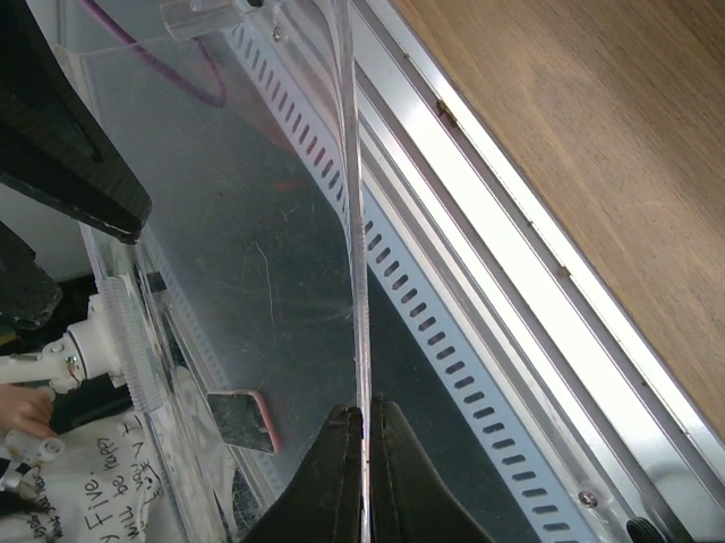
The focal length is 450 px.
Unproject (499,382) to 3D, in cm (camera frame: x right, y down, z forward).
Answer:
(8.1, 6.6, 26.6)

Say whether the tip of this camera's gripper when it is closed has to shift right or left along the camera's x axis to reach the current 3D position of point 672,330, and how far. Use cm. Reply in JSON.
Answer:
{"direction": "right", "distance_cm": 13.5}

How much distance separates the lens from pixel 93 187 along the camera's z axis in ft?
0.323

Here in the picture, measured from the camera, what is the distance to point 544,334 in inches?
9.33

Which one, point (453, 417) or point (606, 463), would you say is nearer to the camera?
point (606, 463)

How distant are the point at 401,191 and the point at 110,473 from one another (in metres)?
0.845

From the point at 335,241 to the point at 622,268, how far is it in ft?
0.657

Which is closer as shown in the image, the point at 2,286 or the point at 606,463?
the point at 2,286

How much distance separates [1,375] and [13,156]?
3.043 ft

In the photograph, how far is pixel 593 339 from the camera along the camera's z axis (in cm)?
21.9

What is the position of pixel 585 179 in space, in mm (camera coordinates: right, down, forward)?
(100, -43, 200)

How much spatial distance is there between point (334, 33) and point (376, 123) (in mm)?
64

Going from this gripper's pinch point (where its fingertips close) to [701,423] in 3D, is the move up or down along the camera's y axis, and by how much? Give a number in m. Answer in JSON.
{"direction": "down", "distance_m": 0.034}

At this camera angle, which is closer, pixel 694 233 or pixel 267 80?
pixel 694 233

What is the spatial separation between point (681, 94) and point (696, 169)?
0.029 meters

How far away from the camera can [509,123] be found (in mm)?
218

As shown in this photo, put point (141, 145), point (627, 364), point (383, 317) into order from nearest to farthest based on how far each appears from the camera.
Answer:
point (627, 364)
point (383, 317)
point (141, 145)

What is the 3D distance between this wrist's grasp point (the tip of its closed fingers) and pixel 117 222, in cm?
7.7

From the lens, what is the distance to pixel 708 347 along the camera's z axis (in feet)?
0.606

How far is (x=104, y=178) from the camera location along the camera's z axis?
10.4 centimetres

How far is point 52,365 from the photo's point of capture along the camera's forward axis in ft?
2.666

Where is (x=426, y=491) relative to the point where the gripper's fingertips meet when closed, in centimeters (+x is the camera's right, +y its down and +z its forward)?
(0.8, -0.4, -3.8)

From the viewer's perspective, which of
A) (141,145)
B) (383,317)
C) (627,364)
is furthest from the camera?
(141,145)

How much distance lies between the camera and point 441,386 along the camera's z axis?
30.3 cm

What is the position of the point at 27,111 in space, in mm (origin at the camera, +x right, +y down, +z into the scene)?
(-69, -33, 90)

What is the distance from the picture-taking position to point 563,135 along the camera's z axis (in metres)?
0.201

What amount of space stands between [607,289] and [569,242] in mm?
28
